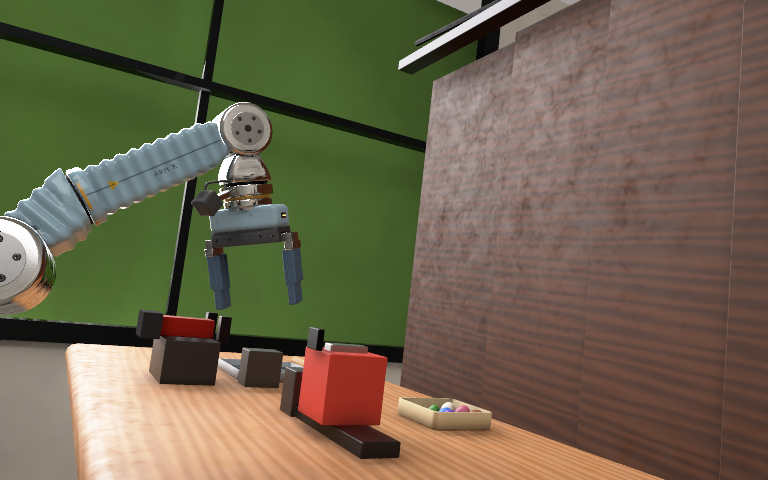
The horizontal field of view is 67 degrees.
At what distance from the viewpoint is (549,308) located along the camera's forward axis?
1.184 meters

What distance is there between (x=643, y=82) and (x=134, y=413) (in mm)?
997

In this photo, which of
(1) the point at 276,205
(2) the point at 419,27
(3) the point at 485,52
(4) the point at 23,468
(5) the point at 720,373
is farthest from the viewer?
(2) the point at 419,27

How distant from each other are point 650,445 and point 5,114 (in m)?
2.779

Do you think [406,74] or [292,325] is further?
[406,74]

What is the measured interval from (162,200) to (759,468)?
8.738 feet

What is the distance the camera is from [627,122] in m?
1.061

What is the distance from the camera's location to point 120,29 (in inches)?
109.59

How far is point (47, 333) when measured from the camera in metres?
2.245

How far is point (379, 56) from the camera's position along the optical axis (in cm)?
348.7

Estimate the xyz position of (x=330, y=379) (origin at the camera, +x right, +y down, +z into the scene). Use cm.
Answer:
(-7.2, 18.8, 78.1)

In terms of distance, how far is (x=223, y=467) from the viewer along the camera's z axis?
0.613 m

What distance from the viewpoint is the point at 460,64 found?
12.422ft

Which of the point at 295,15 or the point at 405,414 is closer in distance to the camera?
the point at 405,414

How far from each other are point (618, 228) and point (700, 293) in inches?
7.62

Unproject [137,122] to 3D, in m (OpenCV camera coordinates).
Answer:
(-1.192, -0.568, 2.806)

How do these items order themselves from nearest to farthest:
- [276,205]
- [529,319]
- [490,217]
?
[276,205] < [529,319] < [490,217]

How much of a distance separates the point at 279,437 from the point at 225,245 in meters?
0.263

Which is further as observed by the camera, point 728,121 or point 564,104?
point 564,104

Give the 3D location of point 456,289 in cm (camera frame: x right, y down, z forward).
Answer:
(18.9, 12.9, 151.6)

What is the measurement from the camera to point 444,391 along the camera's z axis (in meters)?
1.494

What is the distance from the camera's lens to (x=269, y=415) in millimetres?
892

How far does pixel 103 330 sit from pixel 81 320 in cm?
40.5
